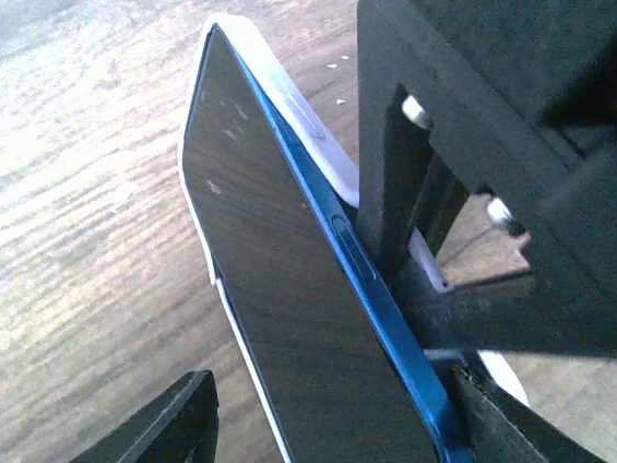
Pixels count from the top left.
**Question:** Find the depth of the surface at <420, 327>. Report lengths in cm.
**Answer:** 8.7cm

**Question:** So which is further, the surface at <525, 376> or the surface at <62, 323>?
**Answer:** The surface at <62, 323>

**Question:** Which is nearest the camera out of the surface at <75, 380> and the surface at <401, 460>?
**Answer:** The surface at <401, 460>

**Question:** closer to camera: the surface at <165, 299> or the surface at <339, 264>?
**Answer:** The surface at <339, 264>

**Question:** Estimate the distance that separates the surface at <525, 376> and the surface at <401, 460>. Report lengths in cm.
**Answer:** 7.4cm

